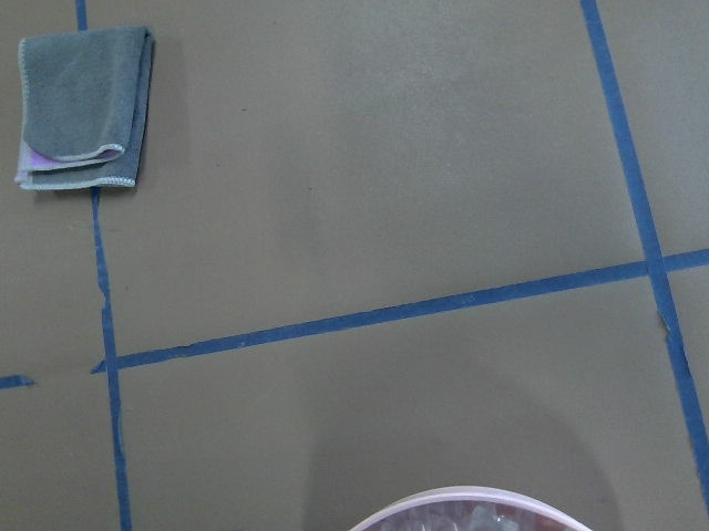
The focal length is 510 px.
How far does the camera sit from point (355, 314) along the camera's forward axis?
1.210ft

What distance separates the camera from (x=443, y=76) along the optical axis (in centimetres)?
37.3

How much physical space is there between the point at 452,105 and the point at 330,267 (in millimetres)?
147

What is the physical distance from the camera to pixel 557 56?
0.36 metres

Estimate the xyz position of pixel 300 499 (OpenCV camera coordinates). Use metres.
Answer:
(-0.039, 0.167, 0.363)

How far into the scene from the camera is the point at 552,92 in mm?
355

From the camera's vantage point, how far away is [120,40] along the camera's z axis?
41.4cm

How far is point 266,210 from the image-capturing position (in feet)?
1.29

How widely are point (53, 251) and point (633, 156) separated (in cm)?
45.2

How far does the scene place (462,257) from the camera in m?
0.36

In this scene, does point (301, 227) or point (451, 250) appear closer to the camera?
point (451, 250)

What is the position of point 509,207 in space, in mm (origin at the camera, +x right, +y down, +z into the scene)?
(106, -39, 353)

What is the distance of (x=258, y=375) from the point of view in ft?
1.25

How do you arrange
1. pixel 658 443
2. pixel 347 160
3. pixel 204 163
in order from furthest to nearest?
pixel 204 163, pixel 347 160, pixel 658 443

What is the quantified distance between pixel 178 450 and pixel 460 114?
1.068 feet

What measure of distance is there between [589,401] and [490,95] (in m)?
0.22

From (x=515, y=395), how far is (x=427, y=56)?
24.9cm

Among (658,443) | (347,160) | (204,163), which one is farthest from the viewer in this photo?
(204,163)

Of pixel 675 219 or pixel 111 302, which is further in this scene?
pixel 111 302

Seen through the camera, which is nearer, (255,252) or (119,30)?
(255,252)

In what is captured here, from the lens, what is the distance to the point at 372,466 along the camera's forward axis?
35.5 cm

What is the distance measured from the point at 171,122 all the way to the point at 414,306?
249 millimetres

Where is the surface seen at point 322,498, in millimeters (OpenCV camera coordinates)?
(-23, 165, 360)
